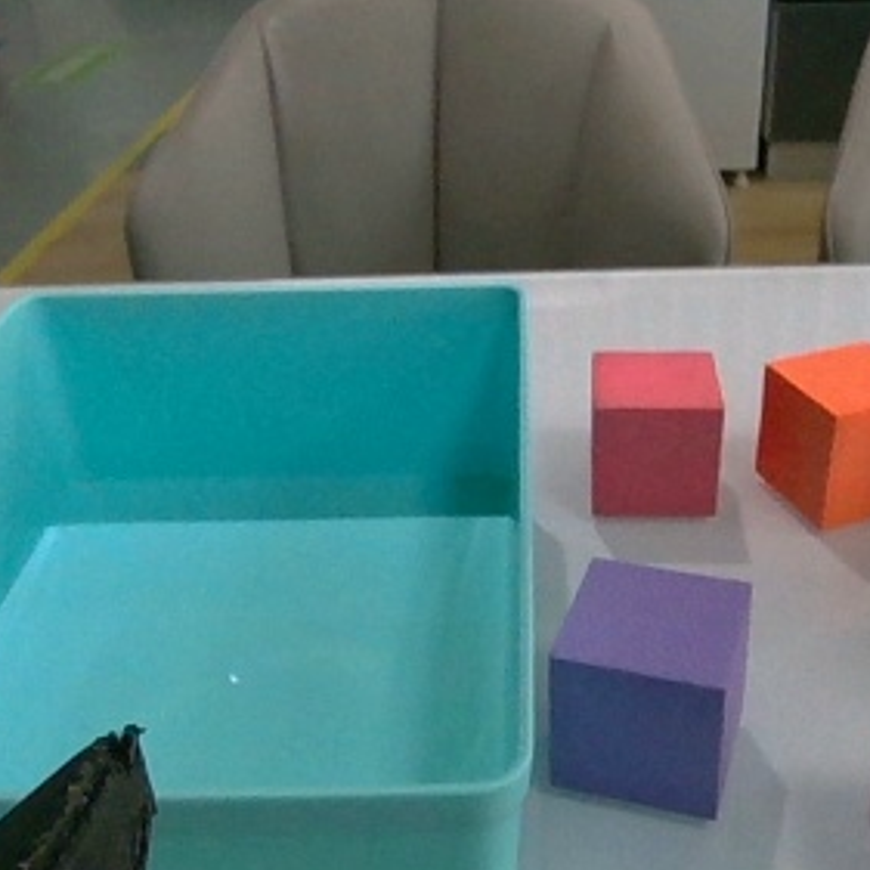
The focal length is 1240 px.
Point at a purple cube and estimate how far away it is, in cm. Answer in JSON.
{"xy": [645, 685], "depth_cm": 39.0}
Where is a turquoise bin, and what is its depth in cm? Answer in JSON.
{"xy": [218, 518], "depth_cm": 58.3}
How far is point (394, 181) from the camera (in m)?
1.05
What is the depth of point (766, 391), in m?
0.58
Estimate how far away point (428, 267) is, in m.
1.08
